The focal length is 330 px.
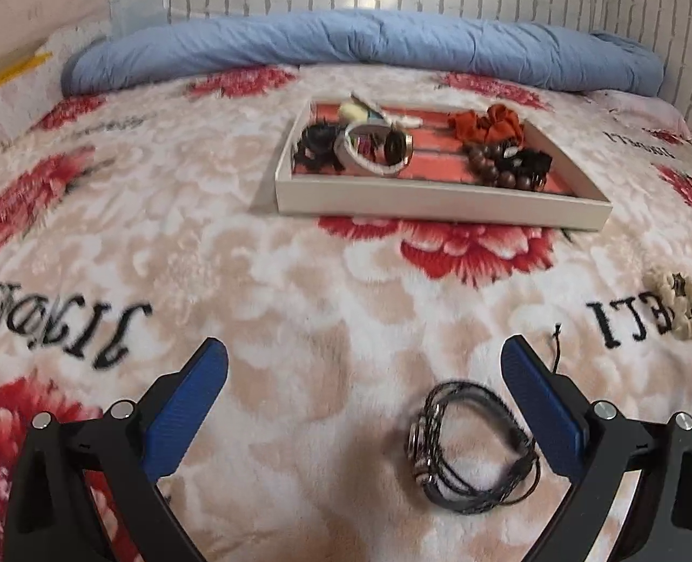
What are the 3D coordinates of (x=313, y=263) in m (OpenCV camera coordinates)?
(-0.023, -0.012, 0.235)

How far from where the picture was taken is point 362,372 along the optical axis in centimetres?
17.8

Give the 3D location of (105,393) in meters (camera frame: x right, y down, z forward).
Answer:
(-0.143, 0.071, 0.153)

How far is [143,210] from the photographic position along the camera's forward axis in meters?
0.27

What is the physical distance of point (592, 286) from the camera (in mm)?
219

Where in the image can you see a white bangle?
[374, 152]

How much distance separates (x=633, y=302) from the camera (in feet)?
0.67

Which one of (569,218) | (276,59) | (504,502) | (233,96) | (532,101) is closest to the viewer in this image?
(504,502)

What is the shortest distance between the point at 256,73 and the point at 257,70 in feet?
0.08

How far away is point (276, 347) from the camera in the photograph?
187 millimetres

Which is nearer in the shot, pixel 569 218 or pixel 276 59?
pixel 569 218

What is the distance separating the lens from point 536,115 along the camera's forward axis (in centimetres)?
48.3

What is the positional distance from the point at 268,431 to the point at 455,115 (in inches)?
16.38

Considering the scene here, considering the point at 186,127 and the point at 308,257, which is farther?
the point at 186,127

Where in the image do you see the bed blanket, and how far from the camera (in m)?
(309,314), 0.205 m

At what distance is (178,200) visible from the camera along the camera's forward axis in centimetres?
28.5

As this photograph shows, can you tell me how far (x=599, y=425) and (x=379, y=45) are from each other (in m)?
0.87

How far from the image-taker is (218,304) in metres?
0.21

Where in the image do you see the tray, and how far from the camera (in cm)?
[438, 206], 26.0 cm

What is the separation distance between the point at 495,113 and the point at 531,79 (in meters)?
0.55
